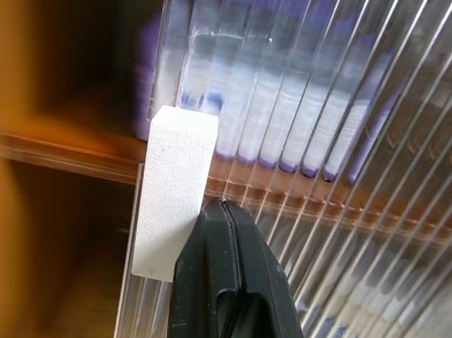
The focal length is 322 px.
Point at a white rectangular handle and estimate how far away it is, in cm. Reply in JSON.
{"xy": [174, 190], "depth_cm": 9.4}
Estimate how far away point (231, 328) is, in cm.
7.5
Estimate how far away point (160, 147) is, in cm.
9.5
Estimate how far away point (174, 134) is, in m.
0.09
